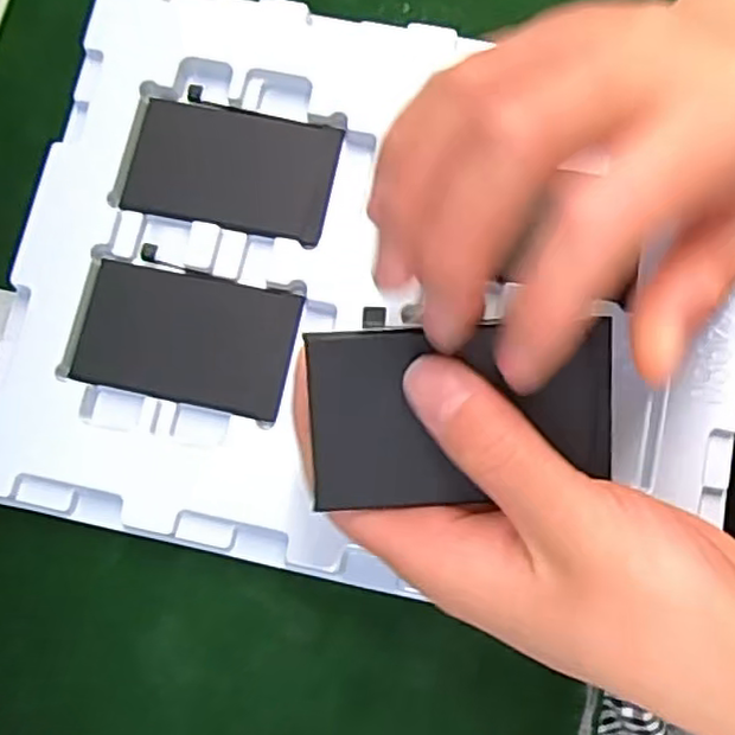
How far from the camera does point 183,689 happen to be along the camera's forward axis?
0.285 m

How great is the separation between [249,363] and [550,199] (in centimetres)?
15.7

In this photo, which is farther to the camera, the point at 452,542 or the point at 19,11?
the point at 19,11

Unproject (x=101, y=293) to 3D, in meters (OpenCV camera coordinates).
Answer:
(-0.104, -0.029, 0.301)

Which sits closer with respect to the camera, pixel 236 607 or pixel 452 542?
pixel 452 542

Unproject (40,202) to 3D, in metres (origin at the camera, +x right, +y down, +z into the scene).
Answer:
(-0.129, -0.065, 0.304)

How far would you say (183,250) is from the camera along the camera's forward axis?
0.992 ft

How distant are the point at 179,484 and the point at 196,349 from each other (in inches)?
2.03

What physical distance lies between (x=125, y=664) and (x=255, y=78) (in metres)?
0.234

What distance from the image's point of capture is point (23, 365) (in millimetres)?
295

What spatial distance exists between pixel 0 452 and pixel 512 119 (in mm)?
224

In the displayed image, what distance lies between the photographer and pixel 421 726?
0.891ft

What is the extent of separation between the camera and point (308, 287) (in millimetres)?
294

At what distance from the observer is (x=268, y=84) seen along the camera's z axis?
315 millimetres

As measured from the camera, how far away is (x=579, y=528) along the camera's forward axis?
0.590 ft

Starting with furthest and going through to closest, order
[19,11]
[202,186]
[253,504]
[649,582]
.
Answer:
[19,11]
[202,186]
[253,504]
[649,582]

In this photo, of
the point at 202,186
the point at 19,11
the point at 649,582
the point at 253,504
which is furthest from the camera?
the point at 19,11

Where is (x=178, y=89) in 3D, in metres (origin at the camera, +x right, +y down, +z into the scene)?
(-0.077, -0.113, 0.313)

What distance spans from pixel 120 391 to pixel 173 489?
0.143ft

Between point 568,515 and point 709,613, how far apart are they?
0.130ft

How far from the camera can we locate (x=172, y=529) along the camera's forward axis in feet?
0.912

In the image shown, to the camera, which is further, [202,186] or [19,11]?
[19,11]

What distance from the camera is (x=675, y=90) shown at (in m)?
0.166
